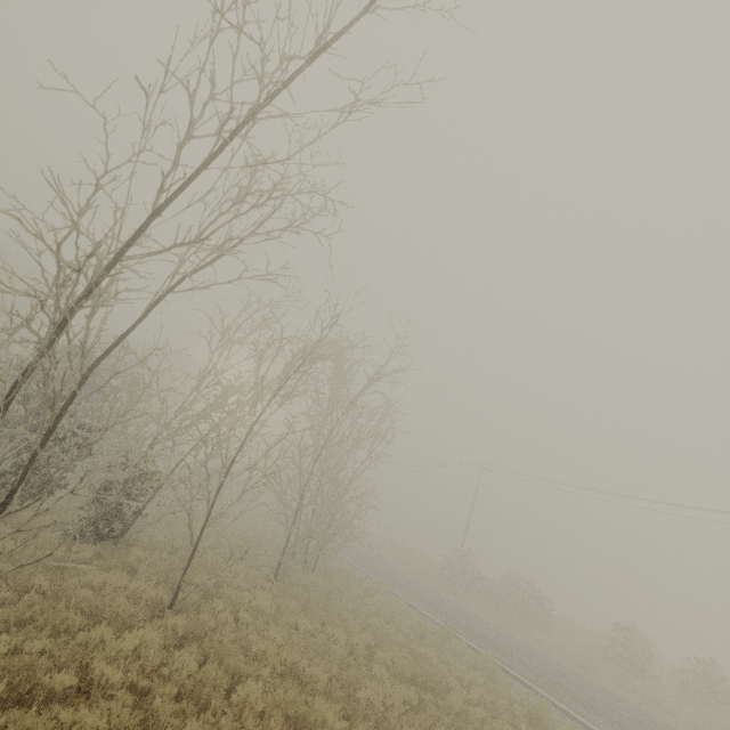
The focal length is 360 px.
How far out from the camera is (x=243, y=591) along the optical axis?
41.0 ft

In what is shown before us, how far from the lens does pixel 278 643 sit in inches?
373

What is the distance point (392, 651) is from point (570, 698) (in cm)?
815

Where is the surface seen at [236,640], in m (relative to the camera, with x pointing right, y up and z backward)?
(-3.18, -6.82, -9.03)

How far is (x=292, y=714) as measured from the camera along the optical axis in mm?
6492

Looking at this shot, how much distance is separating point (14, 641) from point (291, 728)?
4.88 m

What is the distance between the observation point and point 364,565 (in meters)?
27.1

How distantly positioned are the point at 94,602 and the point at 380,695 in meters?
6.54

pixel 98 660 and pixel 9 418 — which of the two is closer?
pixel 98 660

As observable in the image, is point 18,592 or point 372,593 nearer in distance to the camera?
point 18,592

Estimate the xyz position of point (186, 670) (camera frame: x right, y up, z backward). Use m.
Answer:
(-3.30, -5.65, -6.76)

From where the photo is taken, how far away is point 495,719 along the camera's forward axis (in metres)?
10.2

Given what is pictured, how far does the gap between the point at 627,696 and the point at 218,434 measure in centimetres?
2388

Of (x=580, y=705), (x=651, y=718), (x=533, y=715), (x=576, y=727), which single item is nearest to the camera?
(x=533, y=715)

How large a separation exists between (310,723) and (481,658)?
9.61 metres

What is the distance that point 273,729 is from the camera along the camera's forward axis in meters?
6.30

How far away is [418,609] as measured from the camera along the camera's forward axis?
1953 cm

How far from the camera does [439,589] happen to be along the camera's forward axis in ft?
97.4

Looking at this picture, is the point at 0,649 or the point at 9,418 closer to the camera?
the point at 0,649

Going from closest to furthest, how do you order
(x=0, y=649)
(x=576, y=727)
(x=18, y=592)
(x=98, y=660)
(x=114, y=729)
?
(x=114, y=729) < (x=0, y=649) < (x=98, y=660) < (x=18, y=592) < (x=576, y=727)

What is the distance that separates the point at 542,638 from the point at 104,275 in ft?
97.4

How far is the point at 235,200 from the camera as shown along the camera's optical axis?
686 centimetres
